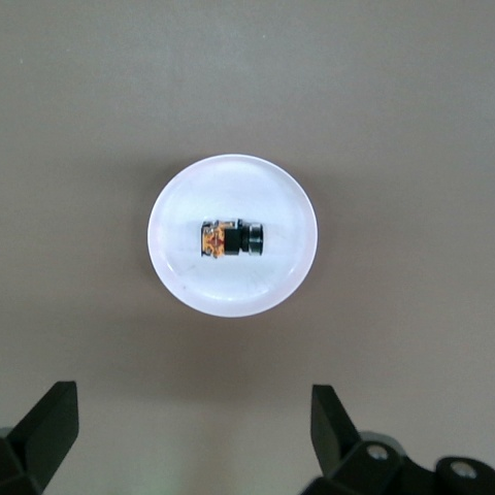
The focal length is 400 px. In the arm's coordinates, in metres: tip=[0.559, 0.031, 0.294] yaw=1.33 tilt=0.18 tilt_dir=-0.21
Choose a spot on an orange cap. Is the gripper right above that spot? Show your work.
Orange cap: pixel (230, 239)
Where the gripper would land: (209, 230)
Error right in the picture ≈ 0.022 m
Error up in the picture ≈ -0.009 m
Picture right, in the arm's axes = (cos(yaw), sin(yaw)) = (cos(1.33), sin(1.33)) = (0.238, 0.971)
Picture up, in the arm's axes = (-sin(yaw), cos(yaw)) = (-0.971, 0.238)
Move = error right * picture right + error up * picture up = 0.022 * (0.238, 0.971) + (-0.009) * (-0.971, 0.238) = (0.014, 0.019) m
Goal = tip + move = (0.559, 0.031) + (0.014, 0.019) = (0.573, 0.050) m
Distance to move = sqrt(0.014^2 + 0.019^2) = 0.024 m
Lined up (within 0.02 m)? 0.024 >= 0.02, so no
